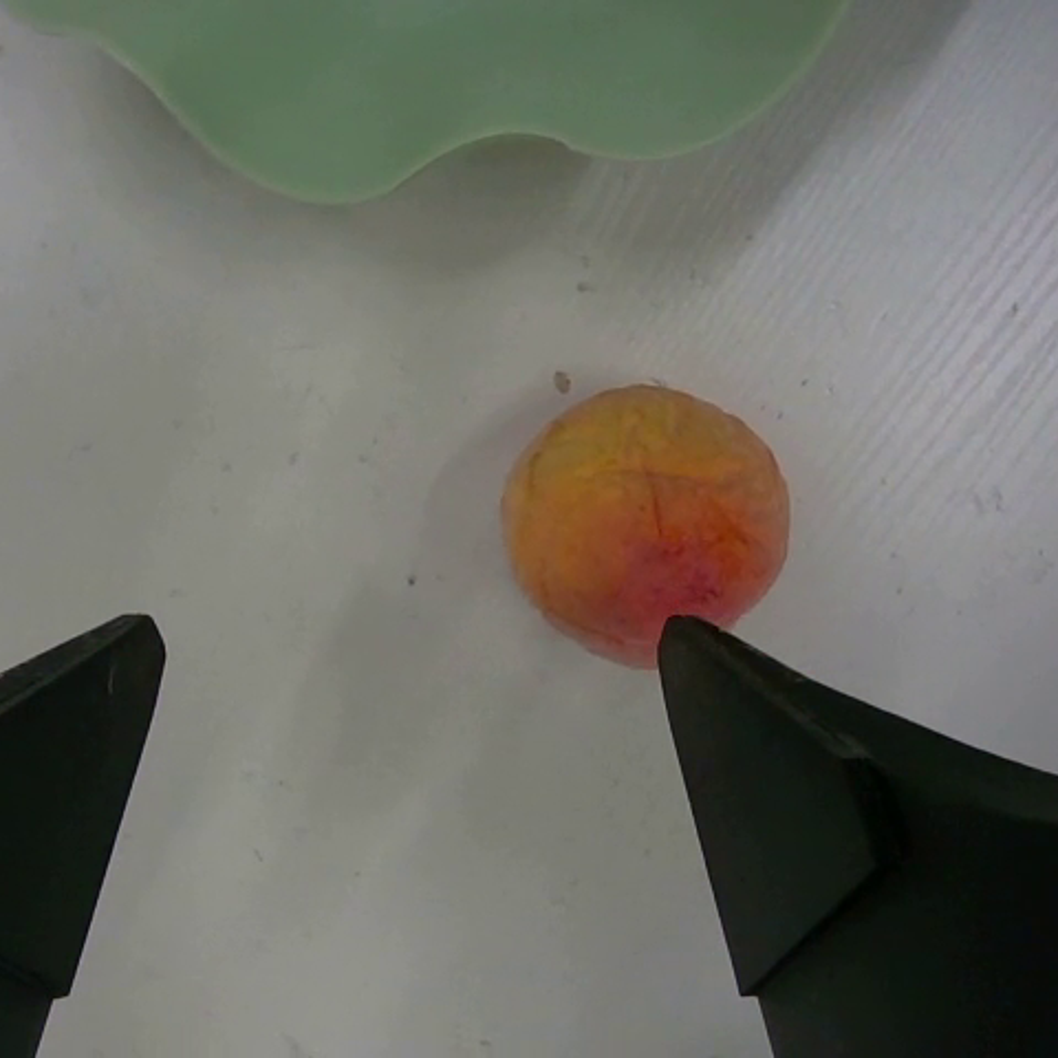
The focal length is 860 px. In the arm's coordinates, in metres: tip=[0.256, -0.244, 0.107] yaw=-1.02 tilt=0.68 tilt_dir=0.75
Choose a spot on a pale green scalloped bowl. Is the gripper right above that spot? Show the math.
Pale green scalloped bowl: pixel (325, 98)
Spot straight below the gripper: (472, 528)
Offset right in the picture ≈ -0.024 m
Offset up in the picture ≈ 0.099 m
Picture right, in the arm's axes = (cos(yaw), sin(yaw)) = (cos(-1.02), sin(-1.02)) = (0.523, -0.852)
Picture up, in the arm's axes = (-sin(yaw), cos(yaw)) = (0.852, 0.523)
Move = offset right × picture right + offset up × picture up = -0.024 × (0.523, -0.852) + 0.099 × (0.852, 0.523) = (0.072, 0.072) m
New position = tip + move = (0.256, -0.244) + (0.072, 0.072) = (0.328, -0.172) m
Length of the move = √(0.072² + 0.072²) = 0.102 m
Lined up (within 0.02 m)? 0.102 ≥ 0.02, so no
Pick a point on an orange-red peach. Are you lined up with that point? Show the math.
Orange-red peach: pixel (649, 501)
Spot straight below the gripper: (472, 528)
Offset right in the picture ≈ 0.043 m
Offset up in the picture ≈ 0.019 m
Picture right, in the arm's axes = (cos(yaw), sin(yaw)) = (cos(-1.02), sin(-1.02)) = (0.523, -0.852)
Picture up, in the arm's axes = (-sin(yaw), cos(yaw)) = (0.852, 0.523)
Move = offset right × picture right + offset up × picture up = 0.043 × (0.523, -0.852) + 0.019 × (0.852, 0.523) = (0.039, -0.027) m
New position = tip + move = (0.256, -0.244) + (0.039, -0.027) = (0.295, -0.271) m
Length of the move = √(0.039² + (-0.027)²) = 0.047 m
Lined up (within 0.02 m)? 0.047 ≥ 0.02, so no
